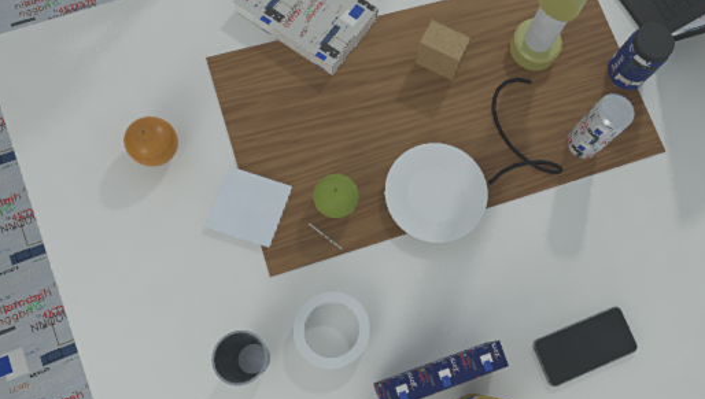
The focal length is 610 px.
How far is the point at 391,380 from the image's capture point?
772mm

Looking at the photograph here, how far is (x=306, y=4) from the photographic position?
38.26 inches

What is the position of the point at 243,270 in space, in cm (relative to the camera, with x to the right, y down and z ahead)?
(-15.3, 10.2, 89.5)

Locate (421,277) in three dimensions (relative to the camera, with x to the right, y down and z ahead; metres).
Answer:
(0.102, 0.115, 0.892)

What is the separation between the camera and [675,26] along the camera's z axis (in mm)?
994

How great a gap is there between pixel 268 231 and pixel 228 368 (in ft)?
0.657

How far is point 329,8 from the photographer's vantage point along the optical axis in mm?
970

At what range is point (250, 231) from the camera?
90.1 cm

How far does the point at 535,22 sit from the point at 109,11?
25.81 inches

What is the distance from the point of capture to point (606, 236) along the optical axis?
0.909 meters

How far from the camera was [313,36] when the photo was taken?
958 millimetres

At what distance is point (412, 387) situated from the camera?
30.30 inches

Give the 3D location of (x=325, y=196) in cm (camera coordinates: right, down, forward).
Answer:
(-3.6, -0.3, 86.4)

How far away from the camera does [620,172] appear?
0.937 meters
